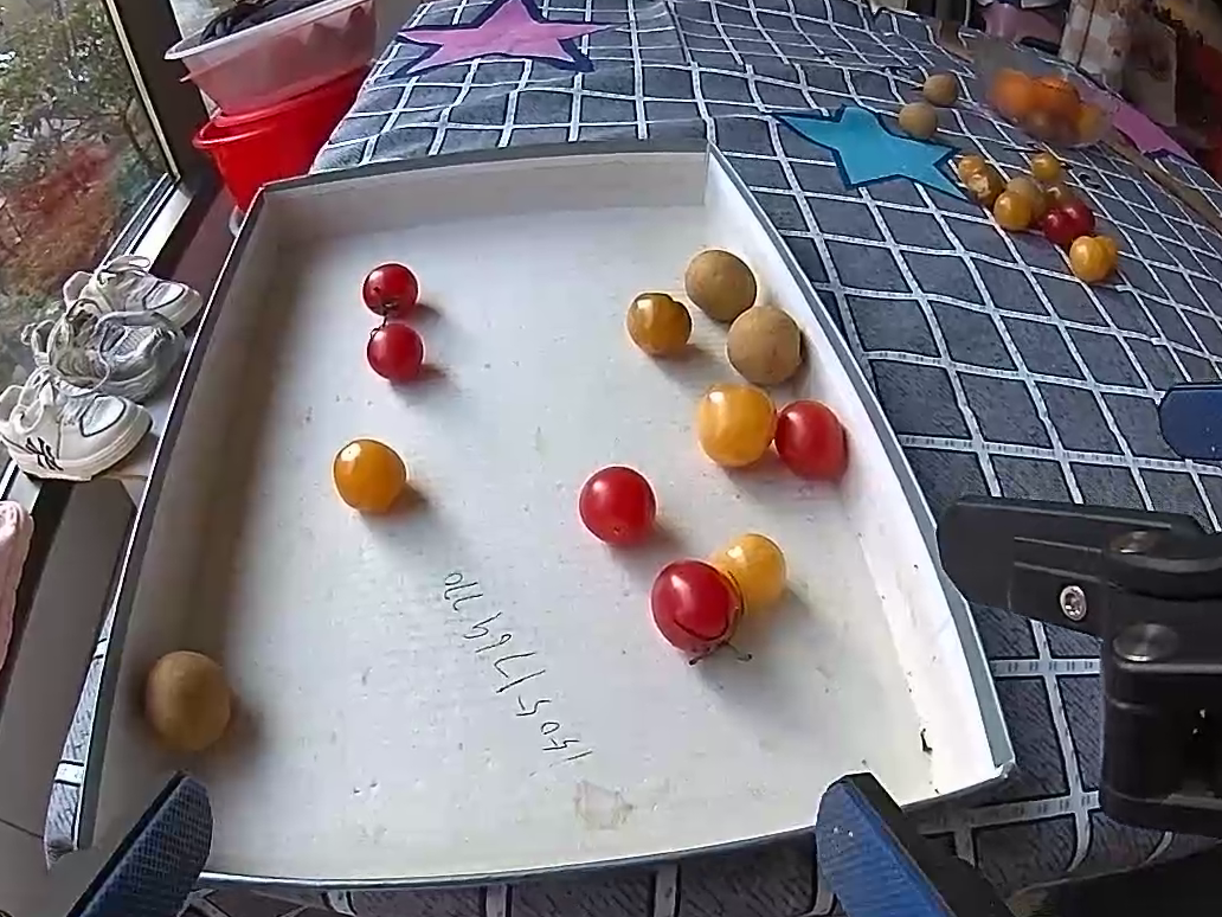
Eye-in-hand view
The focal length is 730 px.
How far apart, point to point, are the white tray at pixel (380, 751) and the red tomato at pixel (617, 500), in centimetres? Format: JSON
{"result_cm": 8.9}
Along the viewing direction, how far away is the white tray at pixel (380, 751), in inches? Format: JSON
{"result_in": 6.9}
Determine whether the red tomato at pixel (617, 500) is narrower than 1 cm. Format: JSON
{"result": false}
